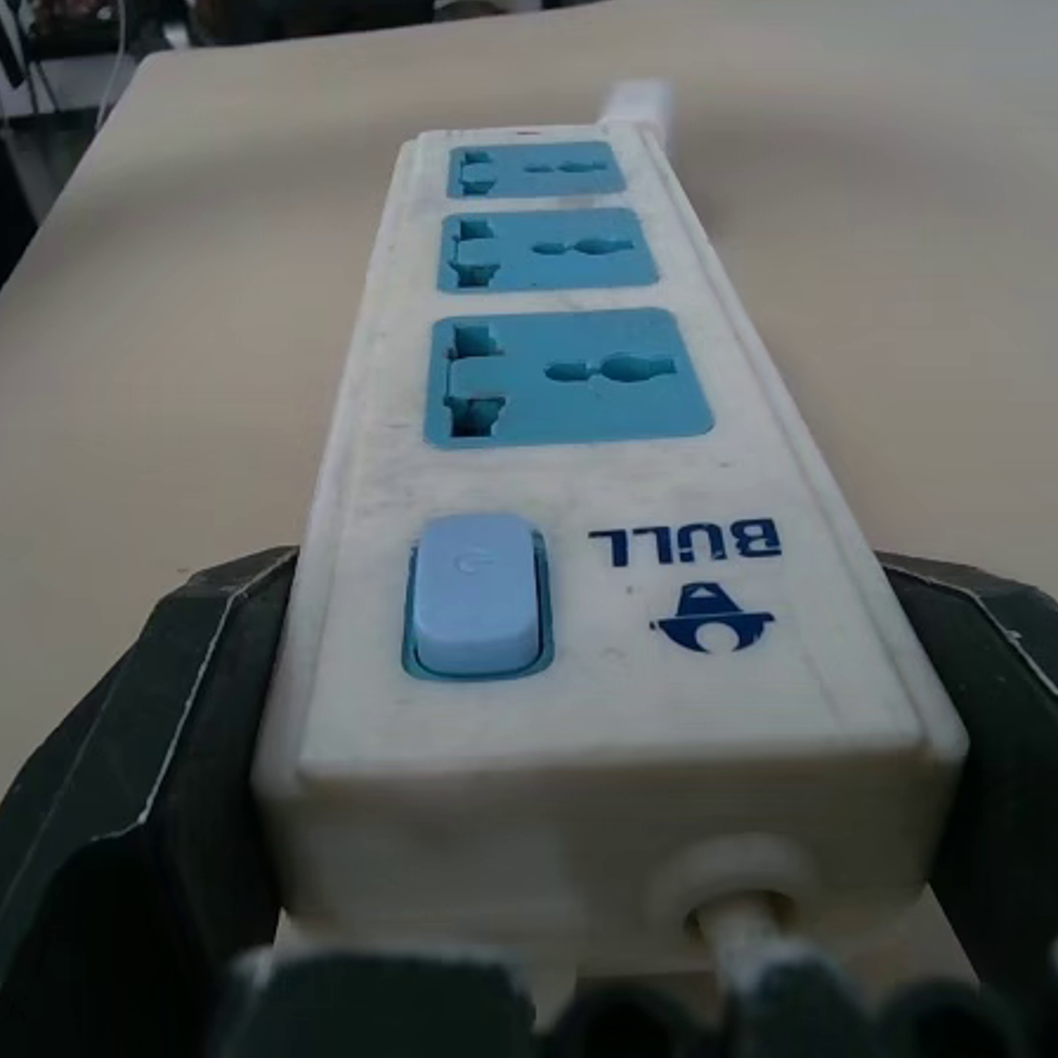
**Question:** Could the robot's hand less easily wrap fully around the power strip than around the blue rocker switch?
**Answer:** yes

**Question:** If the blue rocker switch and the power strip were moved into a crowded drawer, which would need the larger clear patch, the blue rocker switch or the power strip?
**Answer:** the power strip

